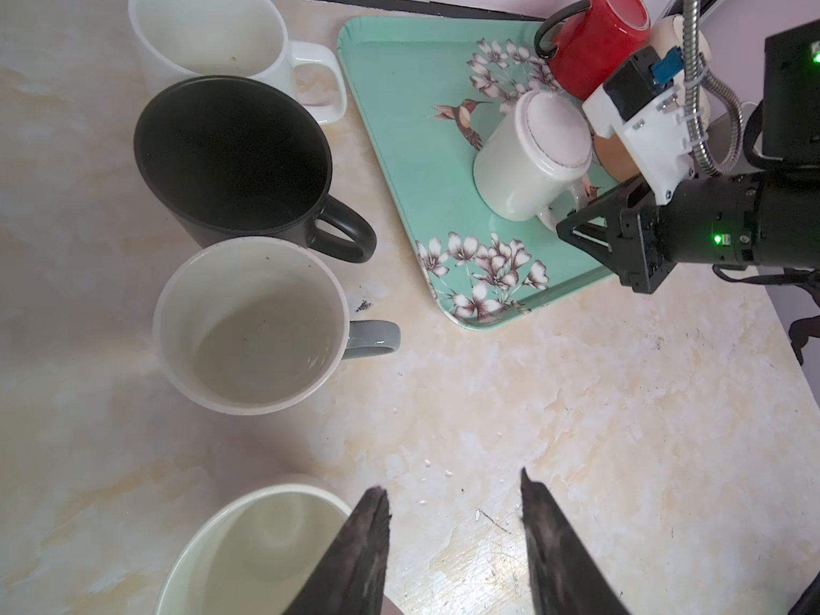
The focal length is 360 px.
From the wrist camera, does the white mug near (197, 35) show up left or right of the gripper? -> Left.
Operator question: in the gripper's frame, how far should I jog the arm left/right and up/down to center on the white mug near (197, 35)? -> 15.7 cm left; 12.7 cm up.
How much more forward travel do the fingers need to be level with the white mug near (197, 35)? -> 21.2 cm.
